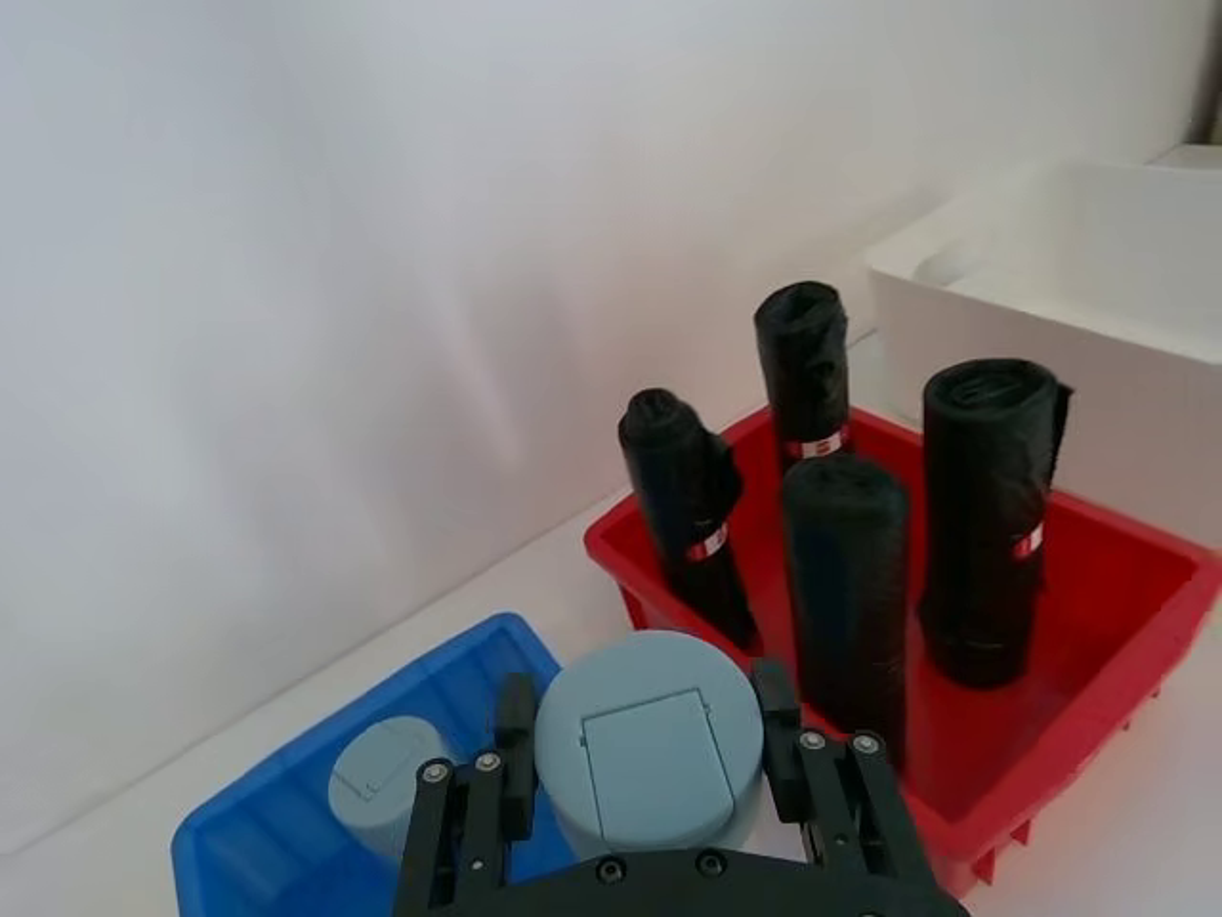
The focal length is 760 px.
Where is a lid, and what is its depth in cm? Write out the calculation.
Pixel: (650, 742)
Endpoints: (535, 740), (762, 740)
Apparent size = 762 - 535 = 227 px
Real size ~ 4.9 cm
Depth = focal length * real size / apparent size = 760 * 4.9 / 227 = 16.4 cm
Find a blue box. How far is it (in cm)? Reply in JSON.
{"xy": [239, 851], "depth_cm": 33.6}
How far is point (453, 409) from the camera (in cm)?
45.4
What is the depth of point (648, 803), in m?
0.153
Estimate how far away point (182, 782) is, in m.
0.429
